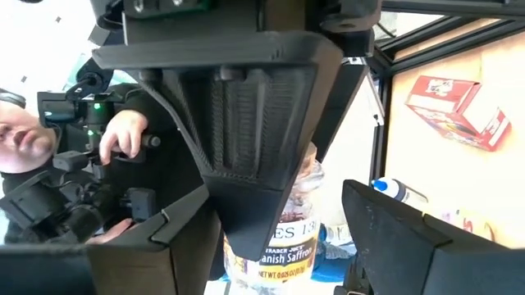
sideways and up-down TCP shift to the bottle at (274, 275): Left by 0.2 in, down by 1.1 in
